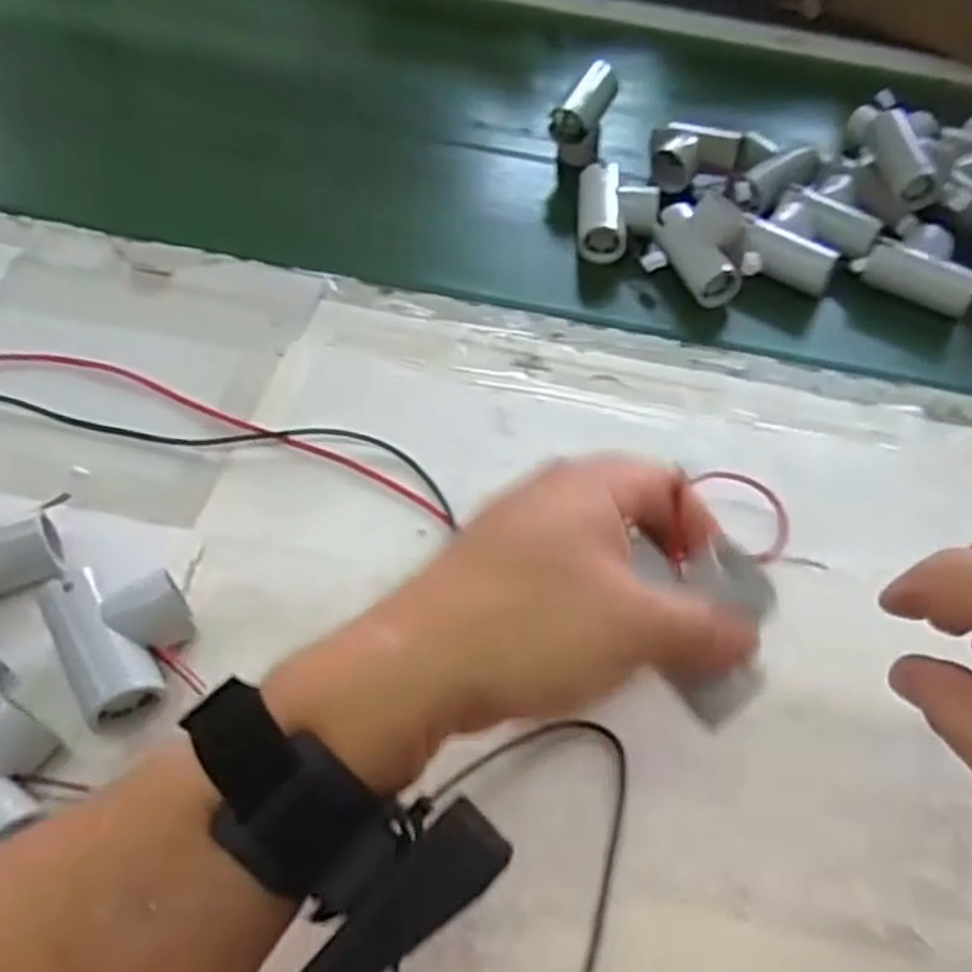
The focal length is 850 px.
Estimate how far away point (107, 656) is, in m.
0.38
